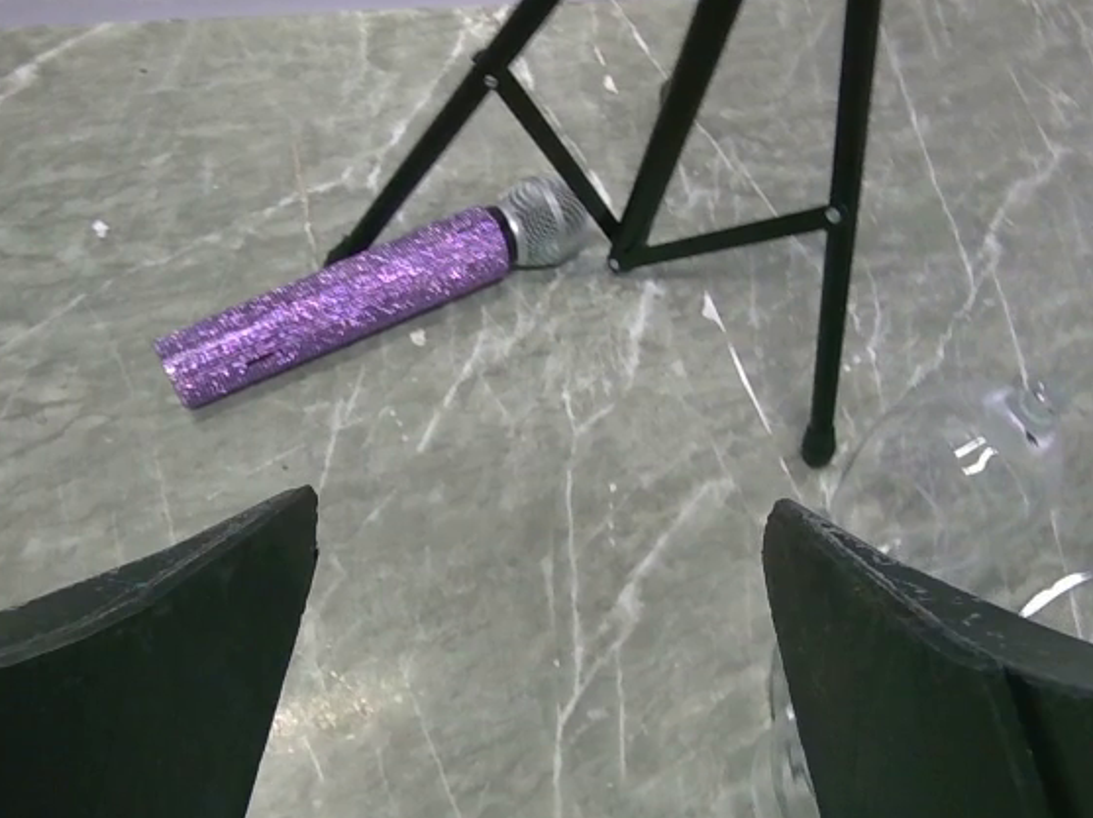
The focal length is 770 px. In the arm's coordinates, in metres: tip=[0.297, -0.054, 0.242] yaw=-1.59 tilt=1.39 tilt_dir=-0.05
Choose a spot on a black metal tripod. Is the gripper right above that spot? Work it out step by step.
Black metal tripod: at (834, 214)
Spot straight below the gripper: (470, 699)
Offset right in the picture ≈ 0.132 m
Offset up in the picture ≈ 0.177 m
Picture right, in the arm's axes = (cos(yaw), sin(yaw)) = (cos(-1.59), sin(-1.59)) = (-0.019, -1.000)
Picture up, in the arm's axes = (-sin(yaw), cos(yaw)) = (1.000, -0.019)
Move = offset right × picture right + offset up × picture up = 0.132 × (-0.019, -1.000) + 0.177 × (1.000, -0.019) = (0.174, -0.135) m
Target = tip + move = (0.297, -0.054) + (0.174, -0.135) = (0.471, -0.189) m
Length of the move = √(0.174² + (-0.135)²) = 0.220 m
Lined up (within 0.02 m)? 0.220 ≥ 0.02, so no
